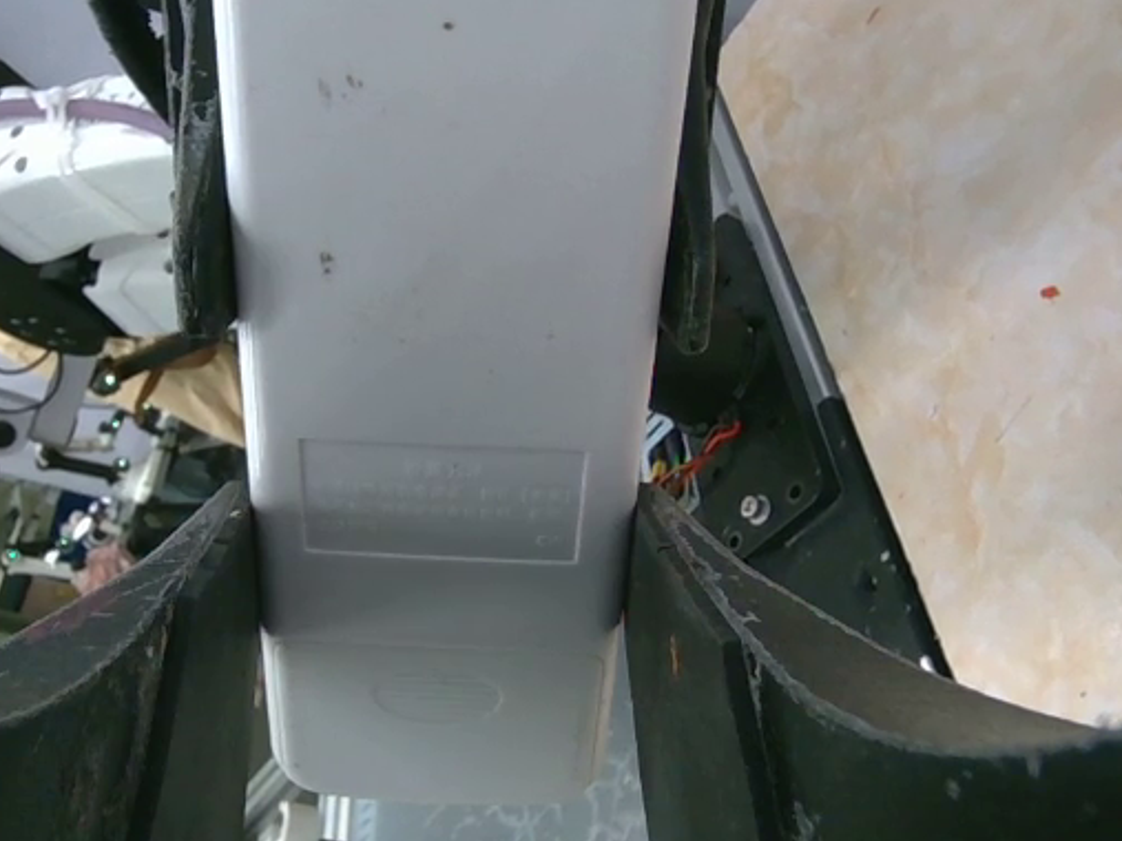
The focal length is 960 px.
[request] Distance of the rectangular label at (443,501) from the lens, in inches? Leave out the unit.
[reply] 5.2
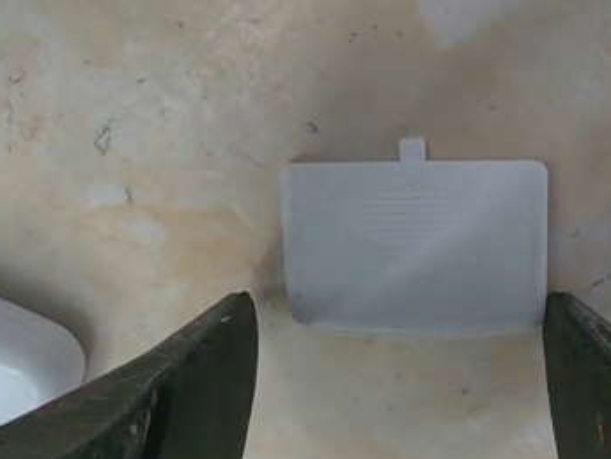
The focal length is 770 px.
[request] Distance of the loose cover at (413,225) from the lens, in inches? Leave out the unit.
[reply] 5.7
